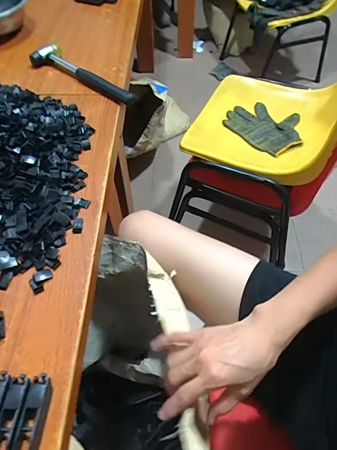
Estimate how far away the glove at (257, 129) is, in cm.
80.4
